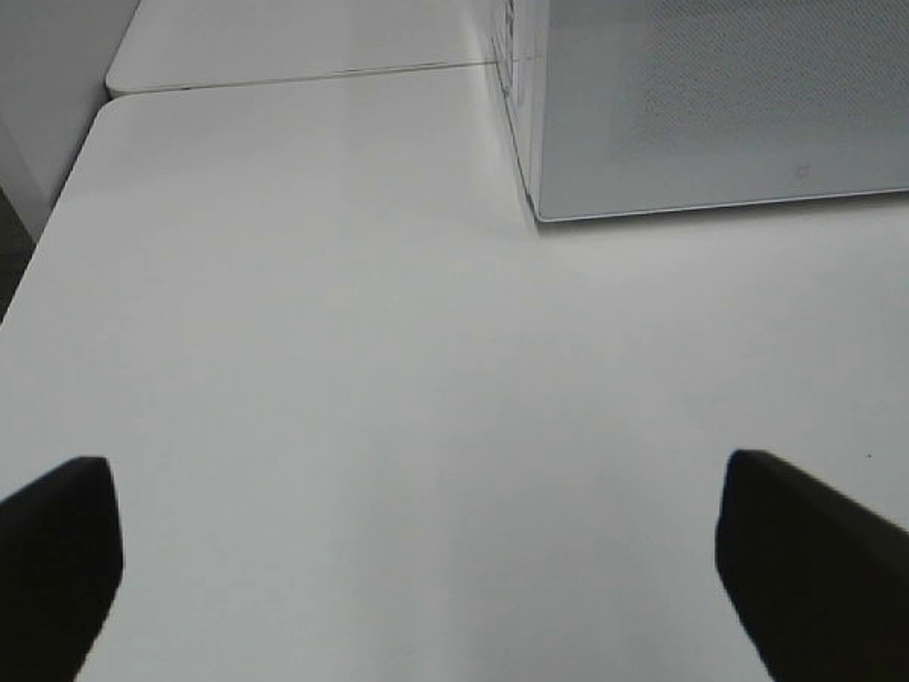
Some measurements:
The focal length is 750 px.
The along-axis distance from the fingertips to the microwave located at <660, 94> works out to 36.0 cm.
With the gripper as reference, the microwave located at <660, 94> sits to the right.
